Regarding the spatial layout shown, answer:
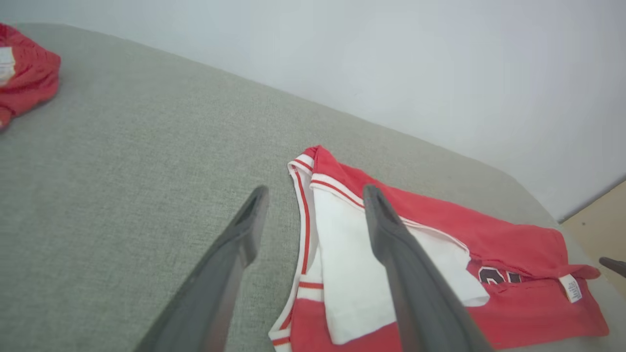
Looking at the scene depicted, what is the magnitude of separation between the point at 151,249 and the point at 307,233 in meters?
0.111

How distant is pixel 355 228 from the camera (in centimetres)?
20.3

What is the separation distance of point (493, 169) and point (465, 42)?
0.306 m

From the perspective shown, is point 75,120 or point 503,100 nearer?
point 75,120

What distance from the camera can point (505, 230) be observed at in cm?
29.3

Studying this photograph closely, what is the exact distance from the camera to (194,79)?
0.994 ft

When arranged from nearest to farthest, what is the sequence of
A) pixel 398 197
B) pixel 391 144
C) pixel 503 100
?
pixel 398 197, pixel 391 144, pixel 503 100

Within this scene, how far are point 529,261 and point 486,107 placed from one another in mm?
533

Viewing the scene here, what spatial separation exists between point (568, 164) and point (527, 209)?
669 mm

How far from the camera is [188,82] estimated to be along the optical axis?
29.0 centimetres

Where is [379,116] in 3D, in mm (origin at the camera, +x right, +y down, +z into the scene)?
(181, -187, 632)

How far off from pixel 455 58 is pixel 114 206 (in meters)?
0.694

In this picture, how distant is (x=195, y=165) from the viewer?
0.662ft

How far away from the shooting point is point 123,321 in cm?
12.4

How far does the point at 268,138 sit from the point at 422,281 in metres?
0.232

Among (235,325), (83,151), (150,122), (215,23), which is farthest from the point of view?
(215,23)

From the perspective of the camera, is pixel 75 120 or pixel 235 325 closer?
pixel 235 325

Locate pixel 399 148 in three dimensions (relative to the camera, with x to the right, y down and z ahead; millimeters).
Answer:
(147, -63, 394)

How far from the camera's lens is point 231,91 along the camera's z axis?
0.316 meters

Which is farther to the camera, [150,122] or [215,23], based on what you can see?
[215,23]

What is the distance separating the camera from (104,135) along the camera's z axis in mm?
190

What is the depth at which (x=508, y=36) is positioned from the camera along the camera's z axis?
523mm

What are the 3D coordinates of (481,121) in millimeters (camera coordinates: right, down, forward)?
(495, -187, 670)
